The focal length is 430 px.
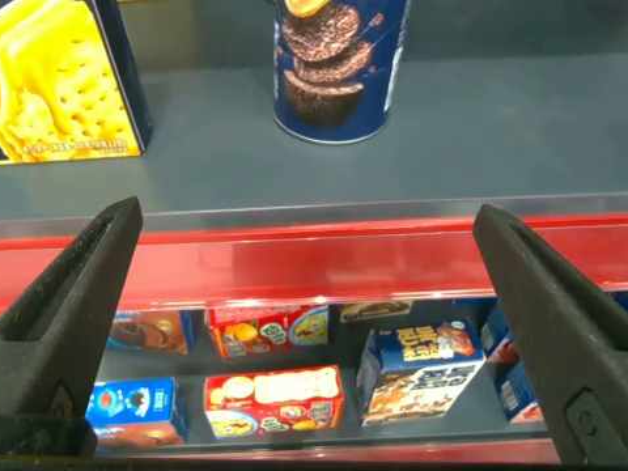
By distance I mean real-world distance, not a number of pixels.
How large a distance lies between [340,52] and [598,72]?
19.4 centimetres

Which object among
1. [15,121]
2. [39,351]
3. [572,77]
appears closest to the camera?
[39,351]

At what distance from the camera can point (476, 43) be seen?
1.024 ft

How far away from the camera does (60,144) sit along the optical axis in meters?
0.218

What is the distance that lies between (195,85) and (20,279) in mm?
156

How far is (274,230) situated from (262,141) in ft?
0.194

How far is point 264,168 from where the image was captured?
22.9 cm

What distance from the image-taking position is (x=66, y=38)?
0.183 metres

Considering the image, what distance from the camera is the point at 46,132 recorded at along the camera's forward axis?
21.2 centimetres

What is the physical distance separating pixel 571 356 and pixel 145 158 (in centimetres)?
21.2

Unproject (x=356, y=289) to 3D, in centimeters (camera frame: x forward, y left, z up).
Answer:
(22.6, -2.1, -2.8)

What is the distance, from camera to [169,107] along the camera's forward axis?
0.258 meters

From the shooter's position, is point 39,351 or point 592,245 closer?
point 39,351

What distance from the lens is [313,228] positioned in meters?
0.214

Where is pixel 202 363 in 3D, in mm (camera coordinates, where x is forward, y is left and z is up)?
(510, 137, -156)

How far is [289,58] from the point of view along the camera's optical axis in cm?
21.6

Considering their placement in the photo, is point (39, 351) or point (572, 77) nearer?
point (39, 351)

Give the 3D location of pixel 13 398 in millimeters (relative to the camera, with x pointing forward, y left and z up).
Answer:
(64, 48, -26)

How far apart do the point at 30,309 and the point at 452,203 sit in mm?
191

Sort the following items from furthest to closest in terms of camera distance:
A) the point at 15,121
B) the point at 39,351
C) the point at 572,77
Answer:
the point at 572,77
the point at 15,121
the point at 39,351

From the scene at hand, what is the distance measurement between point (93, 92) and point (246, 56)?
12.4cm

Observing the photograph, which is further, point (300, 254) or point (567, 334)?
point (300, 254)

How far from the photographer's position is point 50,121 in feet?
0.684
